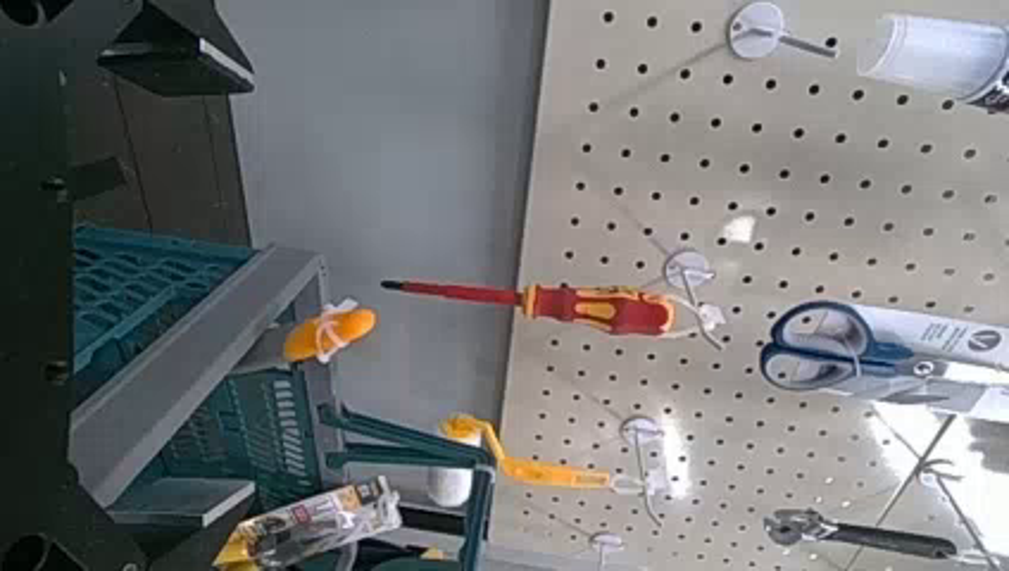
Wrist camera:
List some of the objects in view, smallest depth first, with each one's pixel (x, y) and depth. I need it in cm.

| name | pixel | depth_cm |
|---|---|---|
| blue scissors | [817, 346] | 34.0 |
| orange handled tool | [610, 310] | 35.0 |
| beige pegboard | [798, 177] | 37.4 |
| clear plastic package | [279, 538] | 39.5 |
| white pegboard hook | [688, 270] | 41.6 |
| pliers | [786, 526] | 42.8 |
| yellow tool | [462, 427] | 43.4 |
| white pegboard hook | [638, 431] | 50.2 |
| white pegboard hook | [608, 543] | 58.4 |

